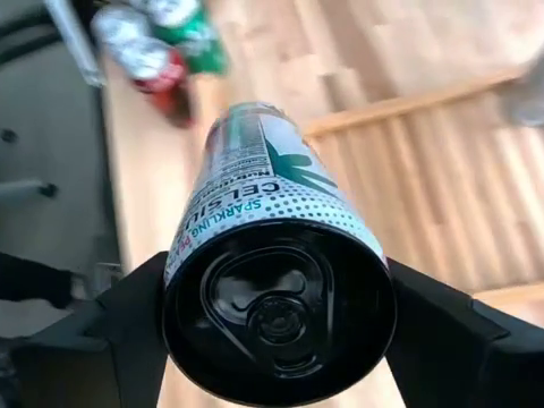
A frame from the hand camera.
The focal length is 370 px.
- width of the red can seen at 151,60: 0.06 meters
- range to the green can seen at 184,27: 0.42 meters
